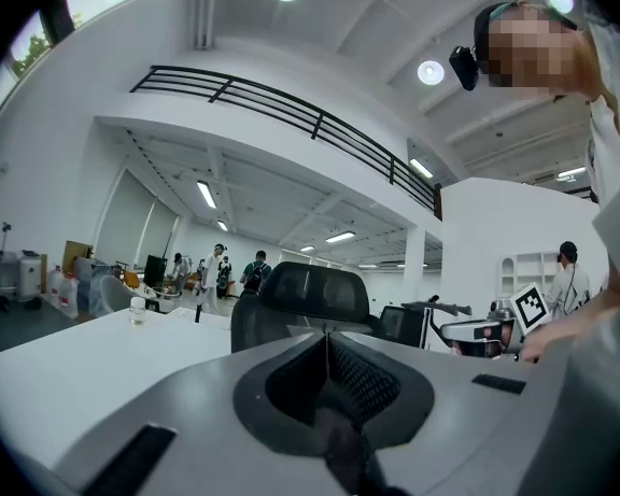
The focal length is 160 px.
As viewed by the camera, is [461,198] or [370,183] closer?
[370,183]

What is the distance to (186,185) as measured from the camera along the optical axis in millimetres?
3291

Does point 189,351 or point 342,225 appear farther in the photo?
point 342,225

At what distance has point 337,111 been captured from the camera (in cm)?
241.9

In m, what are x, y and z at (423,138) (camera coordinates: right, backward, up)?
(2.793, -3.110, 2.826)

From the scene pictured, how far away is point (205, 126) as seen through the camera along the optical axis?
55.06 inches

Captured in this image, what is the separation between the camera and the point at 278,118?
1.90 m

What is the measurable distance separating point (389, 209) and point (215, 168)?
268.0 cm

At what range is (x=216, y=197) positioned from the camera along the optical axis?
3.61 m

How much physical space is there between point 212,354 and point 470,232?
3.88 meters

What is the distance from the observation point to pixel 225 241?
16.974ft

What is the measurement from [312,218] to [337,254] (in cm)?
197.7

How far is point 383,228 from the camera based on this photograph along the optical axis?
11.359 feet

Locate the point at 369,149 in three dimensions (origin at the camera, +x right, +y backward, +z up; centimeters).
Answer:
(98.8, -242.8, 170.3)

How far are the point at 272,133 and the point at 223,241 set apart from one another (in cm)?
439.1

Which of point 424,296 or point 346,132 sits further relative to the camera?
point 424,296

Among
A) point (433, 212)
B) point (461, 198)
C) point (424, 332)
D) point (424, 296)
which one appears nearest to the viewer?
point (424, 332)

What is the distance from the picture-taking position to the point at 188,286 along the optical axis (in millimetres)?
4843

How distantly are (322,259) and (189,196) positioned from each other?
4393mm

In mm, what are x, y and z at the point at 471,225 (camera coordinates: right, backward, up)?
(3068, -2254, 471)

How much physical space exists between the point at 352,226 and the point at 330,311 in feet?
11.32

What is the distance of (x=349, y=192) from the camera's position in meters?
2.07

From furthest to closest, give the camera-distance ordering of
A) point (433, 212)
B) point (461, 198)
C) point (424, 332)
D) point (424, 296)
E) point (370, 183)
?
point (424, 296) > point (433, 212) > point (461, 198) > point (370, 183) > point (424, 332)
